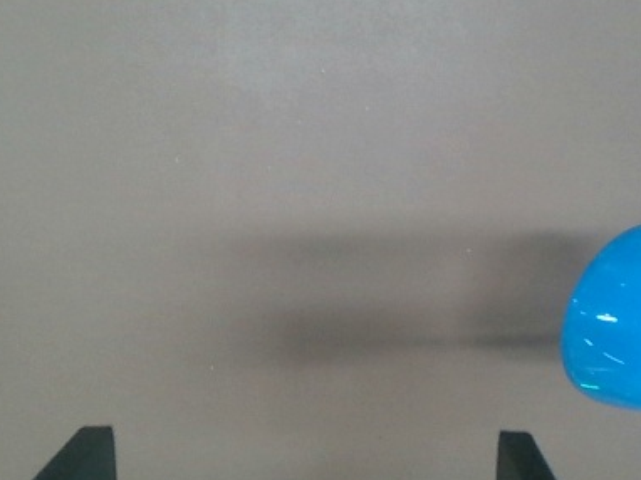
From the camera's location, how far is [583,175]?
1.816ft

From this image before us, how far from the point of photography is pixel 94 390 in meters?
0.614

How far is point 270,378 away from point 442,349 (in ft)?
0.520

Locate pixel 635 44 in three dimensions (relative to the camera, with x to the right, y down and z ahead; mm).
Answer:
(268, -166, 529)

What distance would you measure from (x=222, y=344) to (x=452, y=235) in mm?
229

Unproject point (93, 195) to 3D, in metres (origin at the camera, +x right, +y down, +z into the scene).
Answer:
(-0.198, -0.039, 0.578)

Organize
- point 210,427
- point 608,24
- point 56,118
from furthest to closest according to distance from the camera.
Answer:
point 210,427
point 56,118
point 608,24

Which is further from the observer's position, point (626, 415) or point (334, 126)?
point (626, 415)

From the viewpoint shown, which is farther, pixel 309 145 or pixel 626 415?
pixel 626 415

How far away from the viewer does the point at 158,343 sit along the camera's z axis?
60.2cm

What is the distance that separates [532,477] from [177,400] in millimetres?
527

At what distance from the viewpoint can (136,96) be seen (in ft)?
1.833

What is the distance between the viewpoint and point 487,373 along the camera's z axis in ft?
1.949

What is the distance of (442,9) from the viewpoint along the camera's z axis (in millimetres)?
531

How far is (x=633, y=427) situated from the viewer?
23.57 inches

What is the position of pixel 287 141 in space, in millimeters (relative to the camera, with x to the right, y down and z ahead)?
(-28, -85, 560)

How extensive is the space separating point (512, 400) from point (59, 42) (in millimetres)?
511

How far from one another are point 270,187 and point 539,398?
31.4 cm

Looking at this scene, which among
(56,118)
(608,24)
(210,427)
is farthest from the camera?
(210,427)

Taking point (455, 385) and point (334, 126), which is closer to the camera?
point (334, 126)

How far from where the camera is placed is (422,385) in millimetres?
599

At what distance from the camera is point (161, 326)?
59.9cm

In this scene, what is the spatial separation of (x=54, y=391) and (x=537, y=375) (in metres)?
0.445
